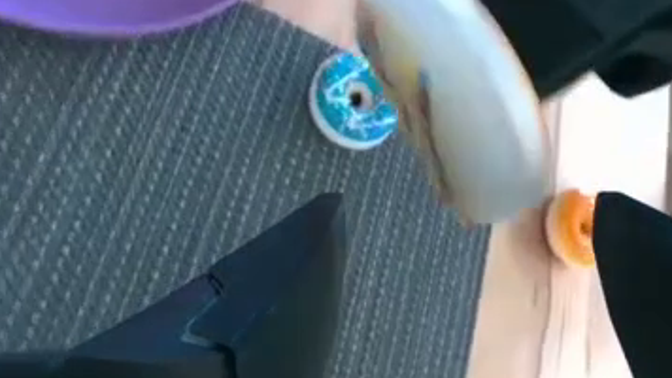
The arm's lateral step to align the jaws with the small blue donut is 45 mm left.
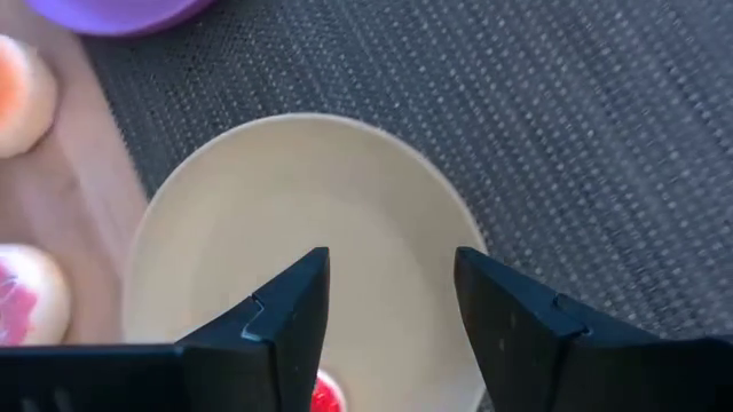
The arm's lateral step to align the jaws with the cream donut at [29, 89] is 224 mm left.
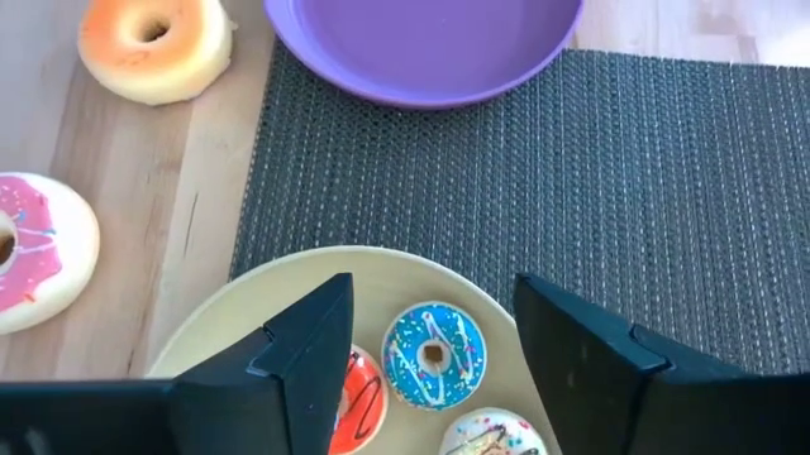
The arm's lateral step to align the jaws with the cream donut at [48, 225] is 184 mm left.
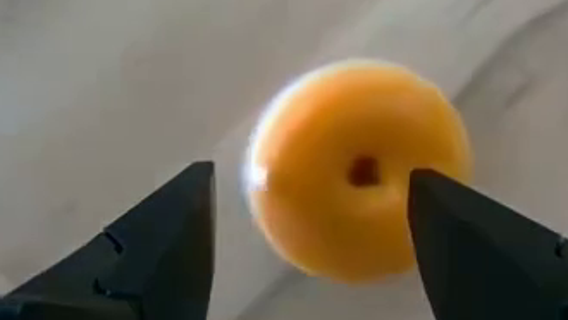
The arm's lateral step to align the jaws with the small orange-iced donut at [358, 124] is 10 mm right.
